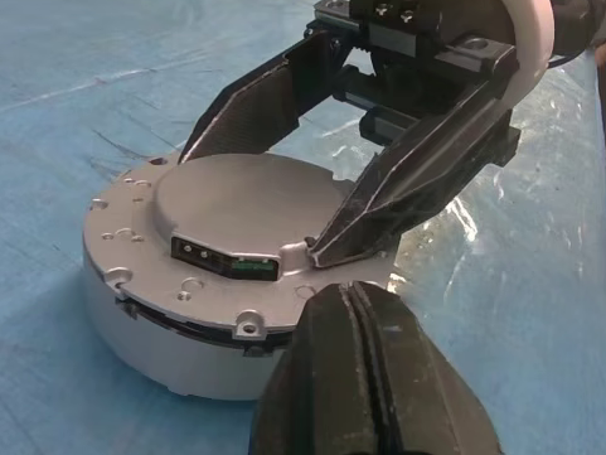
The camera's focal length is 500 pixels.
**Depth estimate for the point at [275, 439], please. In centimeters, please. Roughly is fine.**
6

**Is the gap between the camera and the point at [597, 164] smaller than 20 cm? (yes/no)**
no

**For this photo, is the point at [4, 410] or the point at [25, 1] closer to the camera?**
point at [4, 410]

**What depth does the camera see the point at [198, 293] at, in centimeters? Roughly is fine.**
12

**What's the distance between the point at [25, 1] and the point at [4, 410], in centimeters? Roughly is fine.**
30

**Check: the point at [149, 32] nearer than 50 cm to camera? (yes/no)**
yes

**How far is the point at [344, 381] from me, looking through this camera, in centimeters? Roughly is fine.**
7

**What's the 3D distance the point at [149, 32] to the point at [198, 293], in centimeters? Roughly is fine.**
29

